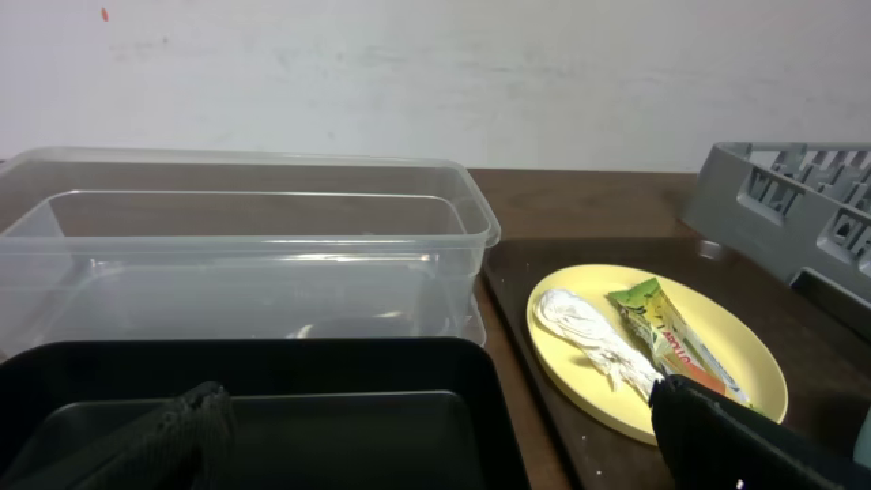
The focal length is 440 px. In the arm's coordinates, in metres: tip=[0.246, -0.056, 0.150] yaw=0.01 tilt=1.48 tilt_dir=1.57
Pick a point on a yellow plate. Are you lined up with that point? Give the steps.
Yellow plate: at (618, 409)
Spot straight below the gripper: below the image
Offset right in the image: about 0.142 m
Offset up in the image: about 0.130 m
Image right, in the arm's axes = (cos(yaw), sin(yaw)) = (cos(0.01), sin(0.01)) = (1.000, 0.010)
Image up, in the arm's axes = (-sin(yaw), cos(yaw)) = (-0.010, 1.000)
Move = offset right * image right + offset up * image up = 0.142 * (1.000, 0.010) + 0.130 * (-0.010, 1.000) = (0.141, 0.131) m
New position = tip + move = (0.246, -0.056) + (0.141, 0.131) = (0.387, 0.075) m
Distance to move = sqrt(0.141^2 + 0.131^2) = 0.192 m
Lined up (within 0.02 m)? 0.192 >= 0.02, so no
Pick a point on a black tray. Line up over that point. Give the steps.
Black tray: at (370, 414)
Spot straight below the gripper: below the image
Offset right in the image: about -0.020 m
Offset up in the image: about 0.113 m
Image right, in the arm's axes = (cos(yaw), sin(yaw)) = (cos(0.01), sin(0.01)) = (1.000, 0.010)
Image up, in the arm's axes = (-sin(yaw), cos(yaw)) = (-0.010, 1.000)
Move = offset right * image right + offset up * image up = -0.020 * (1.000, 0.010) + 0.113 * (-0.010, 1.000) = (-0.021, 0.113) m
New position = tip + move = (0.246, -0.056) + (-0.021, 0.113) = (0.225, 0.057) m
Distance to move = sqrt((-0.021)^2 + 0.113^2) = 0.115 m
Lined up already (within 0.02 m)? 0.115 >= 0.02, so no
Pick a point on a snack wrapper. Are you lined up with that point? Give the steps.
Snack wrapper: at (682, 355)
Spot straight below the gripper: below the image
Offset right in the image: about 0.206 m
Offset up in the image: about 0.176 m
Image right, in the arm's axes = (cos(yaw), sin(yaw)) = (cos(0.01), sin(0.01)) = (1.000, 0.010)
Image up, in the arm's axes = (-sin(yaw), cos(yaw)) = (-0.010, 1.000)
Move = offset right * image right + offset up * image up = 0.206 * (1.000, 0.010) + 0.176 * (-0.010, 1.000) = (0.204, 0.178) m
New position = tip + move = (0.246, -0.056) + (0.204, 0.178) = (0.450, 0.122) m
Distance to move = sqrt(0.204^2 + 0.178^2) = 0.271 m
Lined up (within 0.02 m)? 0.271 >= 0.02, so no
